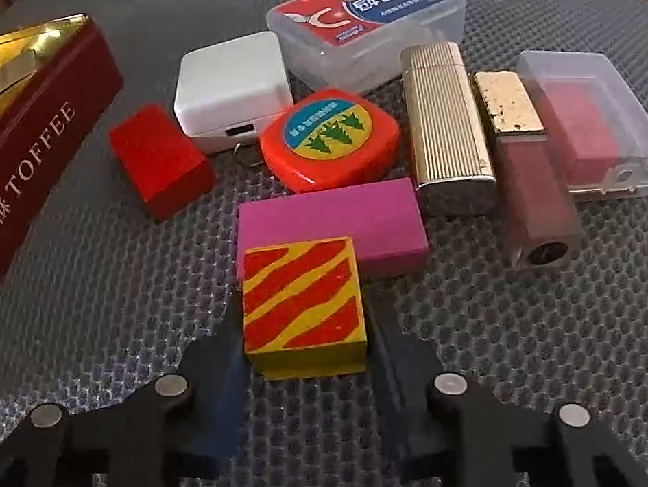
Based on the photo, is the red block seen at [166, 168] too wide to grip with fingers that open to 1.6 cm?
Yes.

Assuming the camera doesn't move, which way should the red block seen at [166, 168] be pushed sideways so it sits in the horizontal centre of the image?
right

